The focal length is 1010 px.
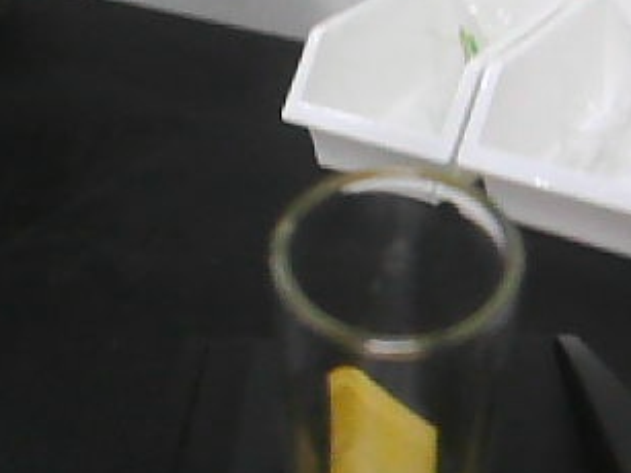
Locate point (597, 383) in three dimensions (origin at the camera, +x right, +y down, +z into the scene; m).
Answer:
(0.028, 0.015, 0.103)

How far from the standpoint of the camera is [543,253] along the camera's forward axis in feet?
2.276

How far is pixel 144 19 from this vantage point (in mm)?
1154

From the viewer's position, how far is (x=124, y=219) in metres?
0.793

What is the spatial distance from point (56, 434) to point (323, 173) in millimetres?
306

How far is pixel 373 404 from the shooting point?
87 mm

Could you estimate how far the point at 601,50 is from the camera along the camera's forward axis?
2.648ft

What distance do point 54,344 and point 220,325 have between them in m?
0.106

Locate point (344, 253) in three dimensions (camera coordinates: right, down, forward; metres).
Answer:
(0.003, 0.002, 0.097)

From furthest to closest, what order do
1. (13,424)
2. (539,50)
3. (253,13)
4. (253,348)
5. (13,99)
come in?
(253,13) > (13,99) > (539,50) > (13,424) > (253,348)

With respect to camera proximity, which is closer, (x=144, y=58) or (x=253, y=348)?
(x=253, y=348)

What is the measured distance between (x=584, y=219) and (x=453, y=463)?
0.615 m

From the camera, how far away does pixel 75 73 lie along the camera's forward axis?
1.042 metres

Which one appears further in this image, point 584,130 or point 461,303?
point 584,130

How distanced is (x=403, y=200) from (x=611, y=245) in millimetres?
612

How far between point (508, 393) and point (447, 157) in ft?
1.993

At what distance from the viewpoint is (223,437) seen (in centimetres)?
9.8

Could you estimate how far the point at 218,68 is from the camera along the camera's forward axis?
3.335 feet

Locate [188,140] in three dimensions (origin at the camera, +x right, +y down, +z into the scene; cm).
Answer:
(-11.0, -8.3, 89.0)

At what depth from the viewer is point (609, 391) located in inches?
3.96

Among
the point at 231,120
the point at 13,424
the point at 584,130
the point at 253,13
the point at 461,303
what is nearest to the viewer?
the point at 461,303

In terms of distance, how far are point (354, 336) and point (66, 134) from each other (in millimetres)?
875

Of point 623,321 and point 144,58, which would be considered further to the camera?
point 144,58
